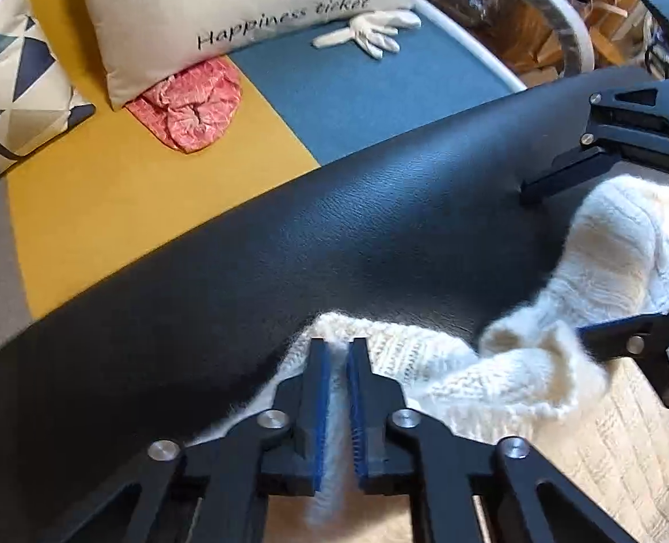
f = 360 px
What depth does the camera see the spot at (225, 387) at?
5 inches
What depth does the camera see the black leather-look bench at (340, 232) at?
6 inches
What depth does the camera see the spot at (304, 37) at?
18 inches
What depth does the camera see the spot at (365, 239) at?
6 inches
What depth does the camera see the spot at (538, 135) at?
8 inches
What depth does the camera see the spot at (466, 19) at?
31 inches
